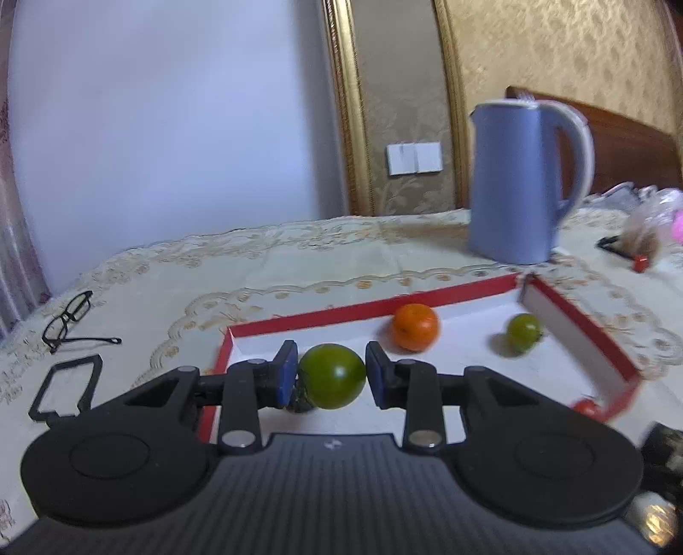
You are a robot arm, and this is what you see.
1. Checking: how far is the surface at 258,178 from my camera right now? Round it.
Around 94 centimeters.
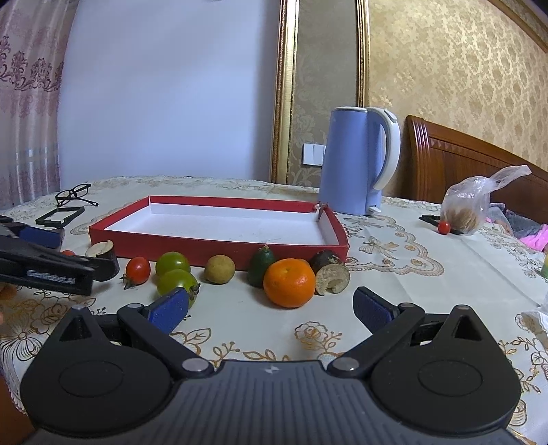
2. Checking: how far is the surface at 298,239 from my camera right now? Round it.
Around 37 centimeters.
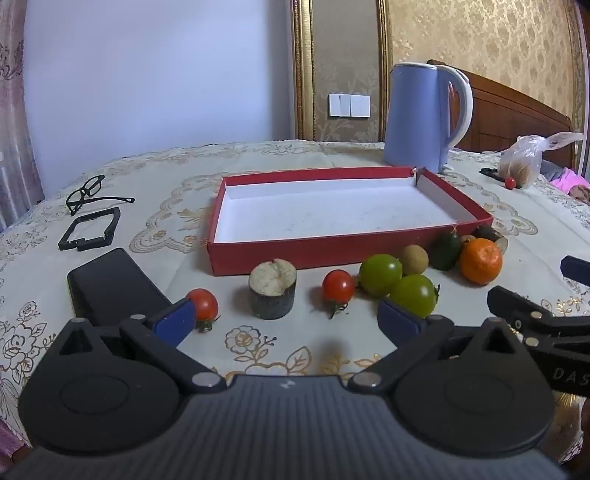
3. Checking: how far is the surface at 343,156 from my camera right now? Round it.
Around 61 centimeters.
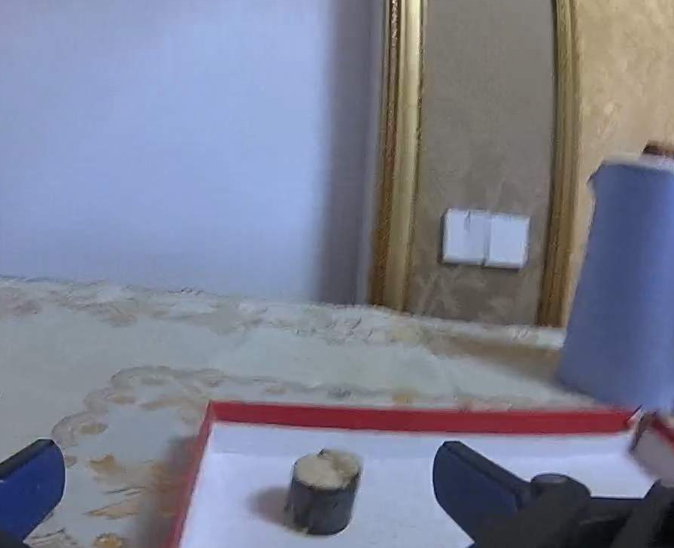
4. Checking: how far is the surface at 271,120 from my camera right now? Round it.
Around 102 centimeters.
